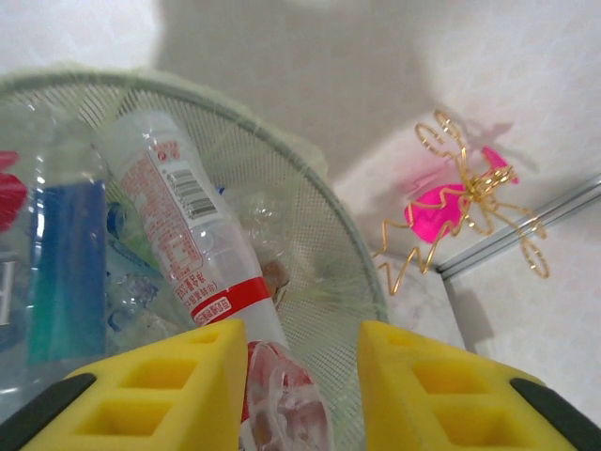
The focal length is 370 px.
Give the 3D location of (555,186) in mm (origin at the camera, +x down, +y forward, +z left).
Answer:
(-73, 710, -500)

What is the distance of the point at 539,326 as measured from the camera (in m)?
0.741

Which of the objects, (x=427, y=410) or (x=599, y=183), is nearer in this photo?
(x=427, y=410)

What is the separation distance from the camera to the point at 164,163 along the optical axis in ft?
0.723

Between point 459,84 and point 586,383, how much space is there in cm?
58.3

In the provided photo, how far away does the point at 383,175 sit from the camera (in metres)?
0.633

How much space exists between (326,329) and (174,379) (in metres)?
0.215

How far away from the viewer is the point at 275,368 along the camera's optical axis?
15.5 cm

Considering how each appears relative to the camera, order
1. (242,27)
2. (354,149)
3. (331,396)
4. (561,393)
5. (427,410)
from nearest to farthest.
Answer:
1. (427,410)
2. (331,396)
3. (242,27)
4. (354,149)
5. (561,393)

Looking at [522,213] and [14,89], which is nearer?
[14,89]

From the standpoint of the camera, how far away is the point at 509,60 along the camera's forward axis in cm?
47.2

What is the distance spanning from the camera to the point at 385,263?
765 millimetres

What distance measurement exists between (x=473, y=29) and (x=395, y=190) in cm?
29.4

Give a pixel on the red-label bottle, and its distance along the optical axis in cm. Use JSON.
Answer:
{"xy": [189, 236], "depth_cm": 20.5}

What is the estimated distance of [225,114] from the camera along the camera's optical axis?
0.266 metres

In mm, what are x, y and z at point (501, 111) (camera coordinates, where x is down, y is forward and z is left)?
(-167, 541, -301)

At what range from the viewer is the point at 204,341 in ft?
0.260

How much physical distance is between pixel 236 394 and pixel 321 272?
0.205 m
